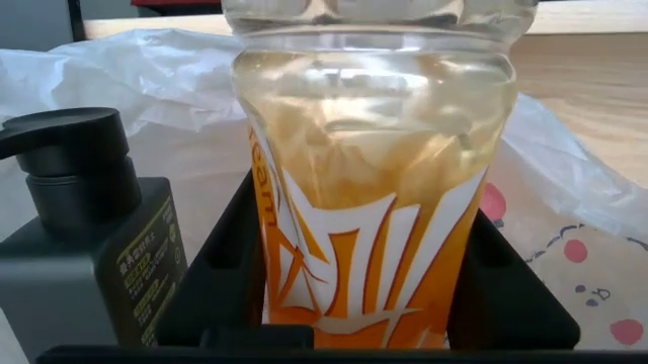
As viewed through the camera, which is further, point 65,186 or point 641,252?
point 641,252

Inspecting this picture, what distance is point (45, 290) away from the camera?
10.4 centimetres

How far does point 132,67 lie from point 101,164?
111mm

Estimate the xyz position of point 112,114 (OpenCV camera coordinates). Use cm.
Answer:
(-7.9, -2.6, 12.6)

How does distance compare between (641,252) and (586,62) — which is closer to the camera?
(641,252)

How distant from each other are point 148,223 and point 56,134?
0.147 ft

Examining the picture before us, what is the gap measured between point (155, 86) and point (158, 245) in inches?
4.81

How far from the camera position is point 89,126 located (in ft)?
0.378

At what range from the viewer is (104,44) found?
0.635 ft

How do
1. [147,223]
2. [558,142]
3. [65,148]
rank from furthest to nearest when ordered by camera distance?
[558,142] > [147,223] > [65,148]

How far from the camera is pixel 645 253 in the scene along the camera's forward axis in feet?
0.487

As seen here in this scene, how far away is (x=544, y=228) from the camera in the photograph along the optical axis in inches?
7.42

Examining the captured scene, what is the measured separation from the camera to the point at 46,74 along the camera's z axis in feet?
0.588

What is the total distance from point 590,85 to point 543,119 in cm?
22.7

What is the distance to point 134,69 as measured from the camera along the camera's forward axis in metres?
0.204

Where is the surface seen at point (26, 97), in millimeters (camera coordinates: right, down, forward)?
(-154, -45, 173)

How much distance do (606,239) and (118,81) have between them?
0.918ft

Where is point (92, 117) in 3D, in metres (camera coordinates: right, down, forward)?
(-0.082, -0.023, 0.118)

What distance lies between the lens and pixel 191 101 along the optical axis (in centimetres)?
22.7

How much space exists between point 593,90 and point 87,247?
436 mm

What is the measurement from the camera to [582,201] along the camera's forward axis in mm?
176

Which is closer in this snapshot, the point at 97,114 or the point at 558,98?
the point at 97,114

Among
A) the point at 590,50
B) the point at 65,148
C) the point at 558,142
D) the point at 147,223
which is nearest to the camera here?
the point at 65,148
